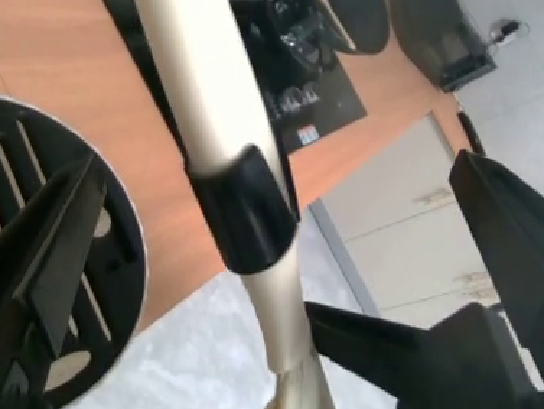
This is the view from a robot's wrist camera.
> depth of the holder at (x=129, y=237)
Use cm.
Depth: 23.4 cm.
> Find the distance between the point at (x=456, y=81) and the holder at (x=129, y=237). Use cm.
About 184.5 cm, straight-line.
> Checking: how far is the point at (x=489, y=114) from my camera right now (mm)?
Its depth is about 2045 mm.
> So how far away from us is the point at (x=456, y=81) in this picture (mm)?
Its depth is about 1833 mm.
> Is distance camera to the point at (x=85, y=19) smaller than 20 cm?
no
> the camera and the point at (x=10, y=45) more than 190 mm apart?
yes
